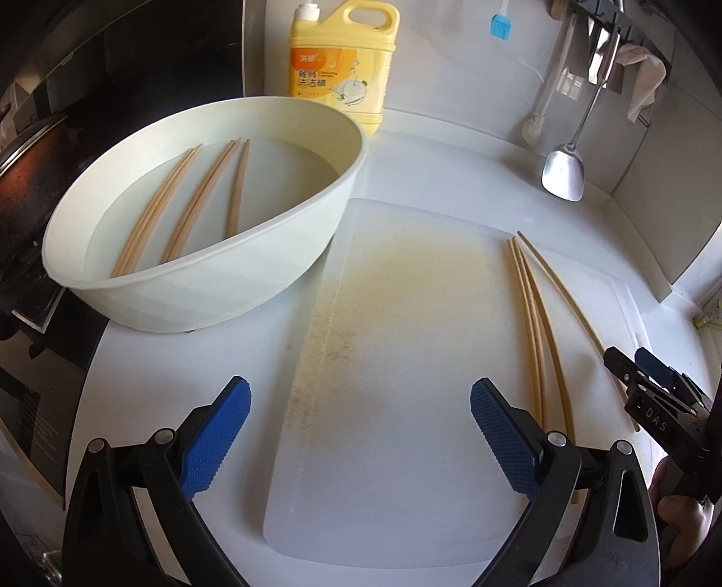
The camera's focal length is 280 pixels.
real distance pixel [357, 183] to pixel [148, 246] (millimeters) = 215
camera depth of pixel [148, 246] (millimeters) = 172
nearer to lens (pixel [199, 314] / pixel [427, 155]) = pixel [199, 314]
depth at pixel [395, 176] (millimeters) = 298
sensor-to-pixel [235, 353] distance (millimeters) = 159
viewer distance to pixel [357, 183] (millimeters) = 279
